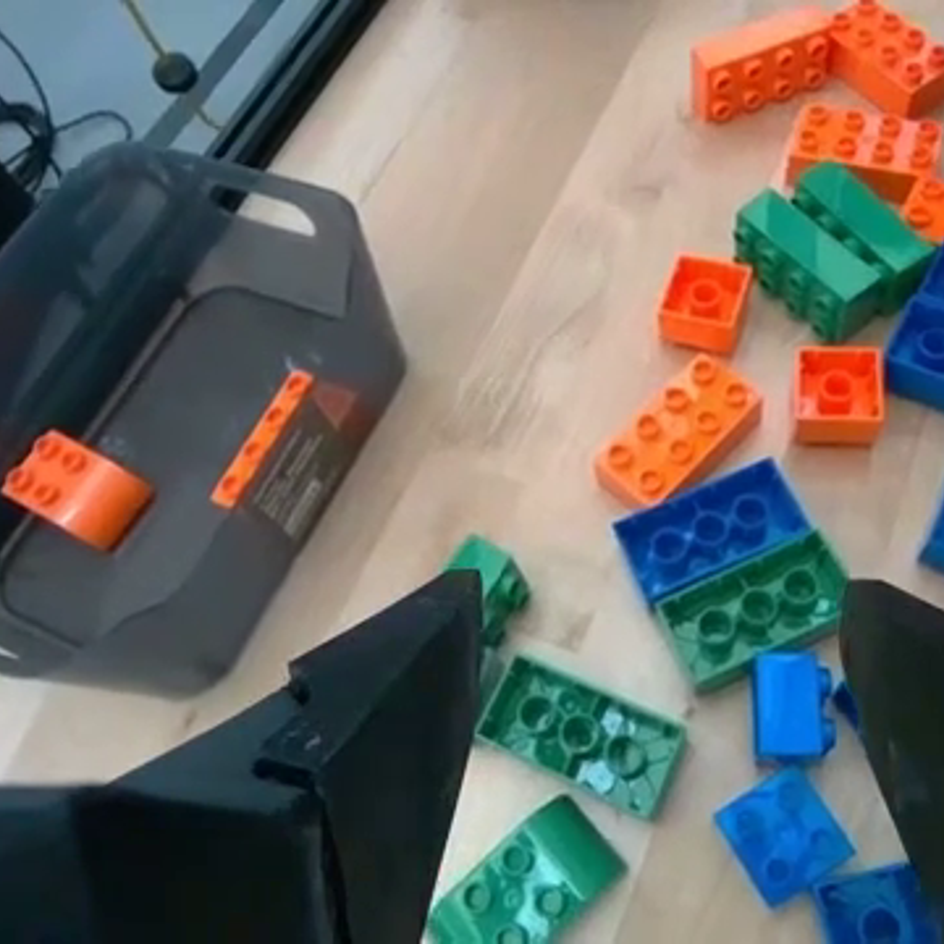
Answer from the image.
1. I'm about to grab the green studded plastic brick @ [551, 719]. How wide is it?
1.2 inches.
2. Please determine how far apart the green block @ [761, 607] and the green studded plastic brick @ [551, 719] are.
3.3 inches.
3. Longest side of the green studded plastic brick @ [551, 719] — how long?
2.6 inches.
